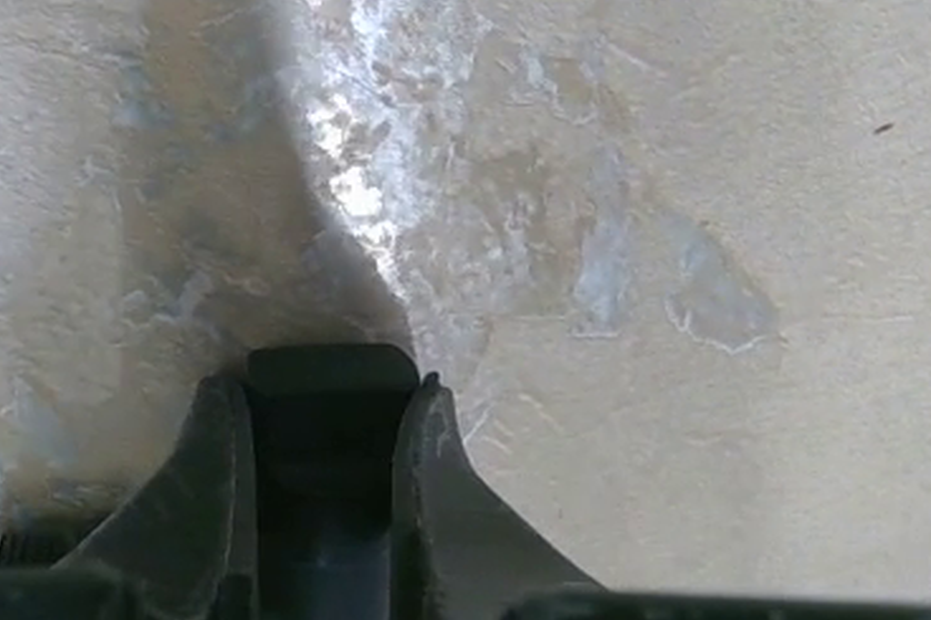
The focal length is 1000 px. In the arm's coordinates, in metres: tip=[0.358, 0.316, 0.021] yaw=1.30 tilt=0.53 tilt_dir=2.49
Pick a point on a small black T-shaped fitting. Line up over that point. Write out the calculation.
Small black T-shaped fitting: pixel (330, 520)
Where the gripper would land: (321, 375)
Gap right in the image ~ -0.003 m
Gap up in the image ~ -0.010 m
Image right, in the arm's axes = (cos(yaw), sin(yaw)) = (cos(1.30), sin(1.30)) = (0.267, 0.964)
Image up, in the arm's axes = (-sin(yaw), cos(yaw)) = (-0.964, 0.267)
Move = gap right * image right + gap up * image up = -0.003 * (0.267, 0.964) + (-0.010) * (-0.964, 0.267) = (0.009, -0.006) m
Target = tip + move = (0.358, 0.316) + (0.009, -0.006) = (0.367, 0.310) m
Length of the move = sqrt(0.009**2 + (-0.006)**2) = 0.011 m
Lined up already (within 0.02 m)? 0.011 < 0.02, so yes
